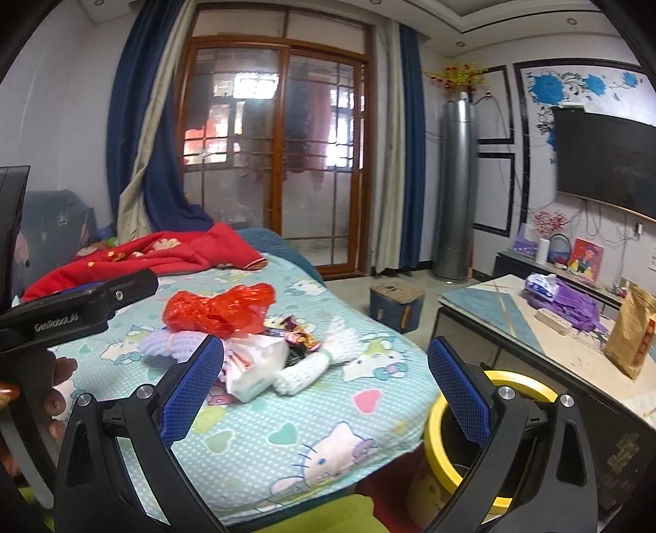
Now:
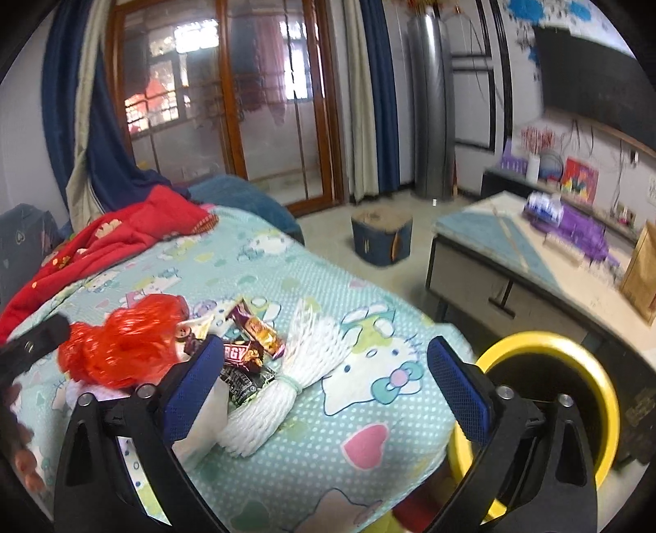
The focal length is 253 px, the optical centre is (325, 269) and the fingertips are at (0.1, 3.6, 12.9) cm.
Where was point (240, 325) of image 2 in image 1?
[289, 330]
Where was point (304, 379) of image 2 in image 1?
[334, 355]
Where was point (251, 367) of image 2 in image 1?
[301, 346]
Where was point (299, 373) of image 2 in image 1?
[332, 350]
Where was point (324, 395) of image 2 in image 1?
[342, 373]
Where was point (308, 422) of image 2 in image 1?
[331, 383]
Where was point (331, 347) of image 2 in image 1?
[352, 343]
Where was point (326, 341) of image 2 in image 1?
[350, 339]
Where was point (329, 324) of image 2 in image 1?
[352, 331]
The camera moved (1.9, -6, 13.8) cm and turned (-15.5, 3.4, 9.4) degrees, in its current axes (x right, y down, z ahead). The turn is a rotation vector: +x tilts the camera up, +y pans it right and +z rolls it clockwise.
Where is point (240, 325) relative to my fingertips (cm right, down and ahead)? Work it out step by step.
Match in image 1: (289, 330)
Lens distortion: small
Without the rotation = (289, 330) rotated by (15.5, -3.4, -9.4) degrees = (280, 267)
Shift in y = 267 - 325 = -58 px
Pixels from centre = 267 - 269 = -2 px
Depth = (focal length * move down - pixels from centre * move ahead) / shift = (253 * (-6) - (-2) * 13.8) / (-58) = (-1518 - (-27.6)) / (-58) = -1490.4 / (-58) = 25.7 cm
Right of the camera ~ -9.3 cm
Down from the camera ~ 6.1 cm
From the fingertips = (right, down, depth) - fingertips = (-9.3, 6.1, 25.7) - (0.1, 3.6, 12.9) = (-9.4, 2.5, 12.8) cm
Would the fingertips close on that exact spot? no
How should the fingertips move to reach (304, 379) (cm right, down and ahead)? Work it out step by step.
Match in image 1: (334, 355)
Lens distortion: small
Without the rotation = (334, 355) rotated by (15.5, -3.4, -9.4) degrees = (327, 282)
Shift in y = 282 - 379 = -97 px
Pixels from centre = 282 - 269 = 13 px
Depth = (focal length * move down - pixels from centre * move ahead) / shift = (253 * (-6) - 13 * 13.8) / (-97) = (-1518 - 179.4) / (-97) = -1697.4 / (-97) = 17.5 cm
Right of the camera ~ -1.6 cm
Down from the camera ~ 8.2 cm
From the fingertips = (right, down, depth) - fingertips = (-1.6, 8.2, 17.5) - (0.1, 3.6, 12.9) = (-1.7, 4.6, 4.6) cm
Would the fingertips close on that exact spot? no
